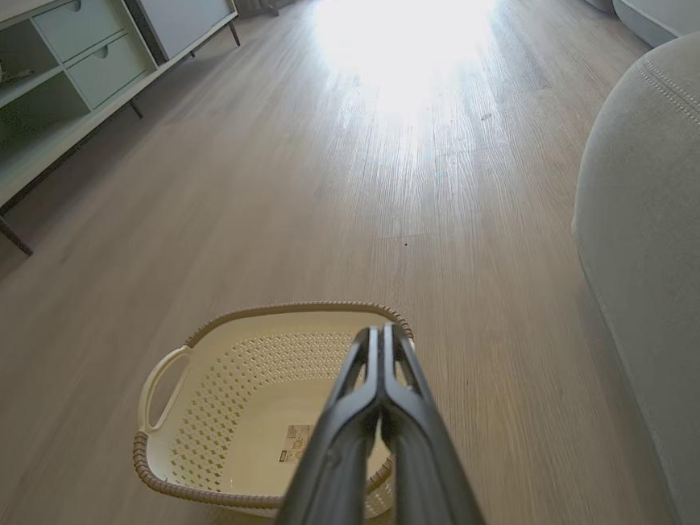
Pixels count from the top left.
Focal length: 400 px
[request] Please report the distance between the lens and the basket near (168, 434).
[reply] approximately 44.4 cm
[request] For this image, is the camera closer to point (552, 375) or not, when compared with point (202, 160)? (Y/N)
[reply] Y
[request] Point (332, 355) — depth?
[reply] approximately 50.9 cm
